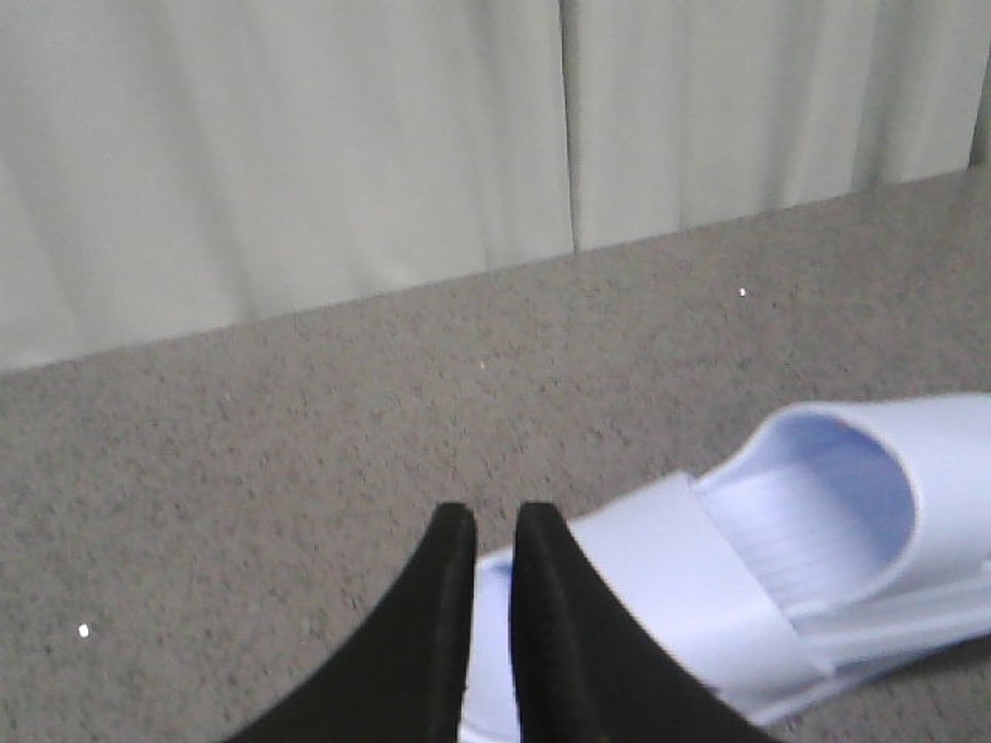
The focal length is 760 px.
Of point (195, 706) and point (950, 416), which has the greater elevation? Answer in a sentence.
Of point (195, 706) and point (950, 416), point (950, 416) is higher.
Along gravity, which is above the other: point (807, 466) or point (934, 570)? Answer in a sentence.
The one that's higher is point (934, 570).
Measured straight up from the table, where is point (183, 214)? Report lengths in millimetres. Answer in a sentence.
Measured up from the table, point (183, 214) is at 84 mm.
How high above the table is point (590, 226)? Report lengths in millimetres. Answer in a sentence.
Relative to the table, the height of point (590, 226) is 18 mm.
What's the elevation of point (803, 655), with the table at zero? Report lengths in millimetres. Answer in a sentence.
Point (803, 655) is 43 mm above the table.
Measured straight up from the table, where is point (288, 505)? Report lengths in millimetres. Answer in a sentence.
Point (288, 505) is 0 mm above the table.
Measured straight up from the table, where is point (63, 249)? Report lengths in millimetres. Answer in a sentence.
Relative to the table, the height of point (63, 249) is 77 mm.
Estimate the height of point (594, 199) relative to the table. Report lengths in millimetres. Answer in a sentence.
Measured up from the table, point (594, 199) is at 41 mm.
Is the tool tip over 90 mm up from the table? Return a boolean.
true
